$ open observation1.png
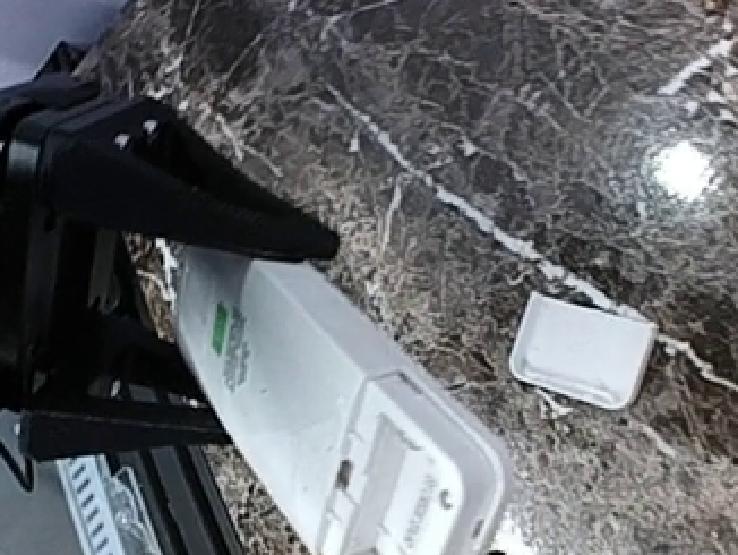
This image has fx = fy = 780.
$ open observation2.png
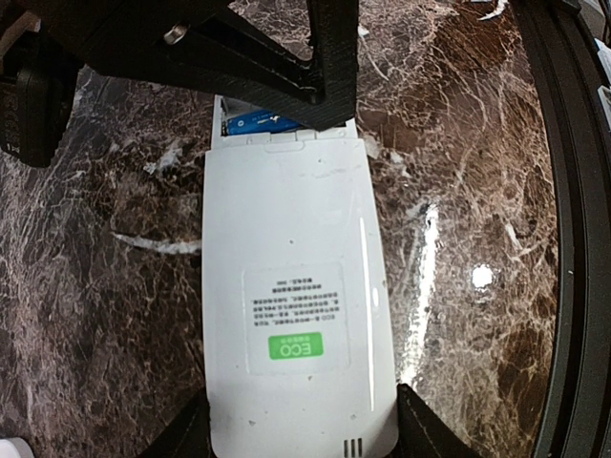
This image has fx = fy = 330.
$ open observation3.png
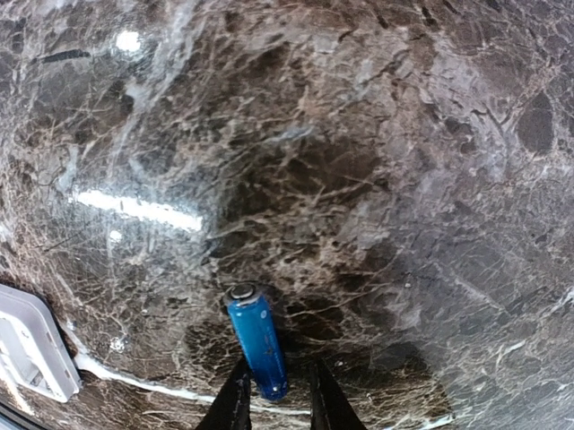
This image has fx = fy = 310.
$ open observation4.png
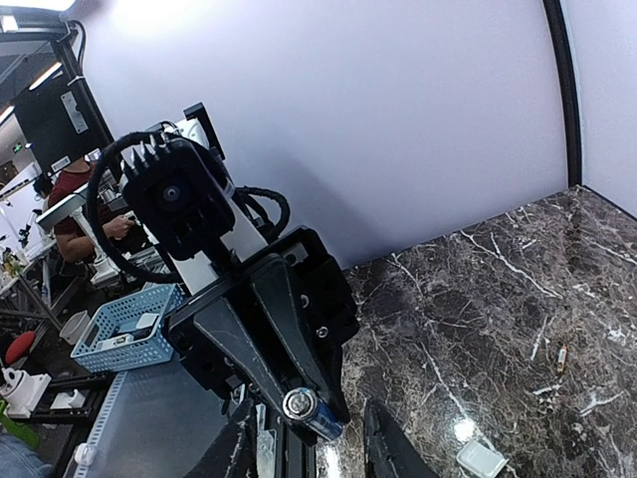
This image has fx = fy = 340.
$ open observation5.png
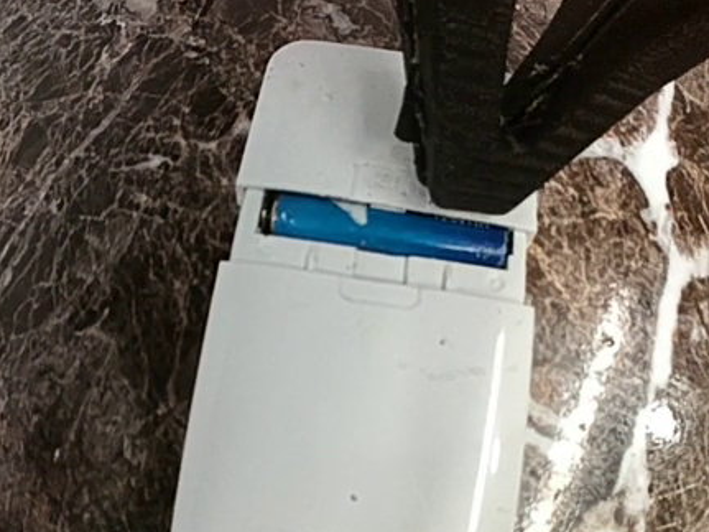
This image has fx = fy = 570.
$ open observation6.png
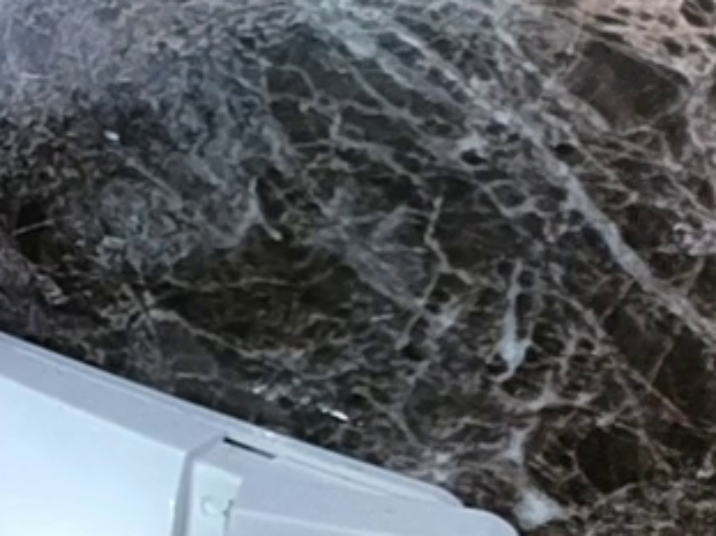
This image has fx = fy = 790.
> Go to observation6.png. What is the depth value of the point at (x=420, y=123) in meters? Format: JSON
{"estimate_m": 0.095}
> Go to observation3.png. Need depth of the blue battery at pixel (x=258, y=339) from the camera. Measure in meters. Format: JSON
{"estimate_m": 0.079}
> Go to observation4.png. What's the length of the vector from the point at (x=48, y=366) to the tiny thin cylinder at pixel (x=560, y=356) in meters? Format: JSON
{"estimate_m": 3.177}
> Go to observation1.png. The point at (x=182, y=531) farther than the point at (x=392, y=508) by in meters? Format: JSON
{"estimate_m": 0.261}
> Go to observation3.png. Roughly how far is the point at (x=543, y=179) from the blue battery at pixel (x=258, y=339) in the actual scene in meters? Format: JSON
{"estimate_m": 0.095}
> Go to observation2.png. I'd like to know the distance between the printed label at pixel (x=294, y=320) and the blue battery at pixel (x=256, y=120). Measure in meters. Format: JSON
{"estimate_m": 0.069}
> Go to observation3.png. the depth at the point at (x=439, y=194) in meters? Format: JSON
{"estimate_m": 0.070}
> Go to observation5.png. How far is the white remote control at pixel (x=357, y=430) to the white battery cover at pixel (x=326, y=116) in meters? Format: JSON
{"estimate_m": 0.056}
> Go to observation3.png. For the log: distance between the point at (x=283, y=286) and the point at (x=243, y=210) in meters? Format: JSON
{"estimate_m": 0.024}
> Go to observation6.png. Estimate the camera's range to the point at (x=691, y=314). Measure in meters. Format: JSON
{"estimate_m": 0.086}
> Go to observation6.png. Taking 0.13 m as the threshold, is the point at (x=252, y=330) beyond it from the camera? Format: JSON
{"estimate": false}
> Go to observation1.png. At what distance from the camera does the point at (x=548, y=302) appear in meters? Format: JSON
{"estimate_m": 0.318}
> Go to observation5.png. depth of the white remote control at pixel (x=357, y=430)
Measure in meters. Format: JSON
{"estimate_m": 0.084}
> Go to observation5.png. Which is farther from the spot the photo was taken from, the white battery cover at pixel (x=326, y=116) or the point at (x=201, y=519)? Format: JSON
{"estimate": "white battery cover at pixel (x=326, y=116)"}
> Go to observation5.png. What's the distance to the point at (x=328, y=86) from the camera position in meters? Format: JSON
{"estimate_m": 0.104}
